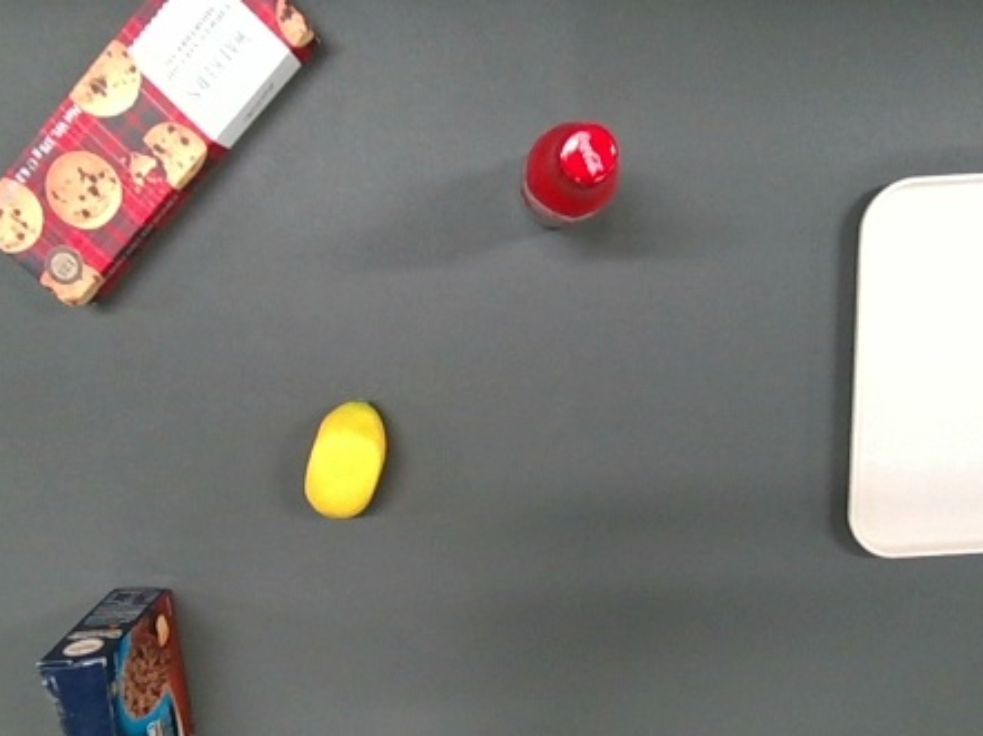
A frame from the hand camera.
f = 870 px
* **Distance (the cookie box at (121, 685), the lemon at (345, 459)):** 0.204 m
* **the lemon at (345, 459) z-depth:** 0.575 m
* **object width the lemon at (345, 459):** 0.049 m
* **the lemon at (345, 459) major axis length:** 0.084 m
